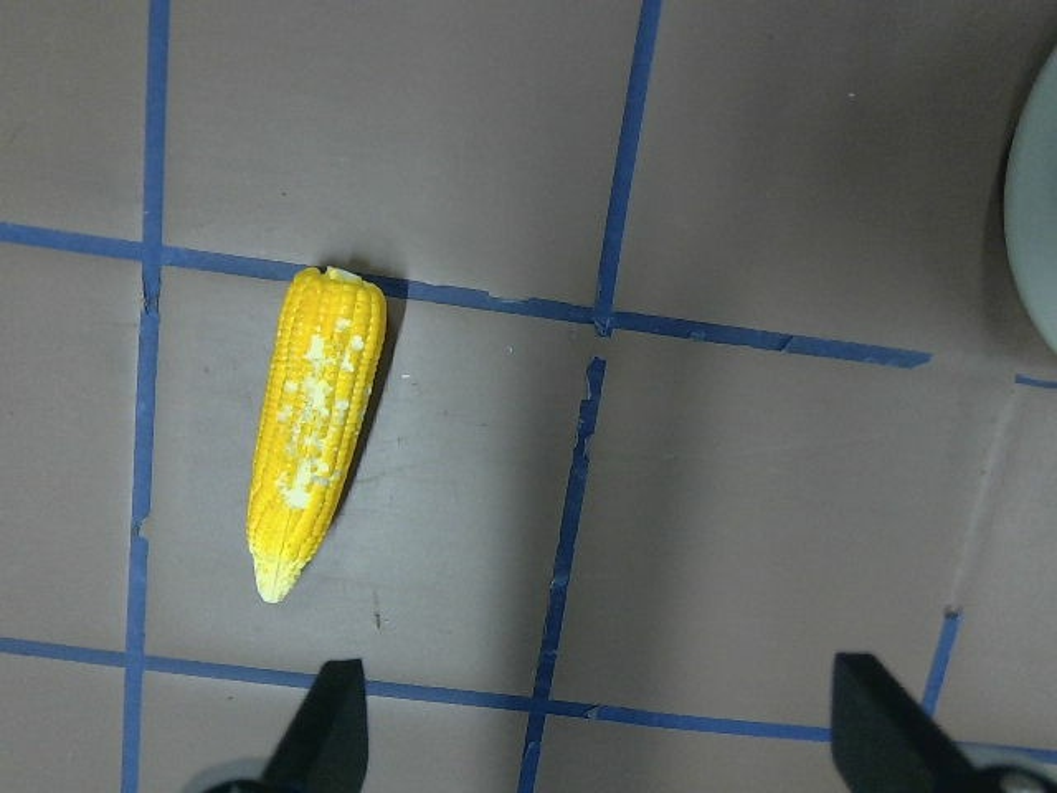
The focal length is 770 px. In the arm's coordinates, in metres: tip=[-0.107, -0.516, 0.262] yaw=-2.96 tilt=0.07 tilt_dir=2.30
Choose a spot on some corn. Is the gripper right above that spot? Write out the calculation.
Corn: pixel (332, 321)
Where the gripper would land: (540, 419)
Offset right in the picture ≈ -0.098 m
Offset up in the picture ≈ 0.061 m
Picture right, in the arm's axes = (cos(yaw), sin(yaw)) = (cos(-2.96), sin(-2.96)) = (-0.984, -0.181)
Picture up, in the arm's axes = (-sin(yaw), cos(yaw)) = (0.181, -0.984)
Move = offset right × picture right + offset up × picture up = -0.098 × (-0.984, -0.181) + 0.061 × (0.181, -0.984) = (0.107, -0.042) m
New position = tip + move = (-0.107, -0.516) + (0.107, -0.042) = (0.000, -0.558) m
Distance to move = √(0.107² + (-0.042)²) = 0.115 m
Lined up (within 0.02 m)? 0.115 ≥ 0.02, so no
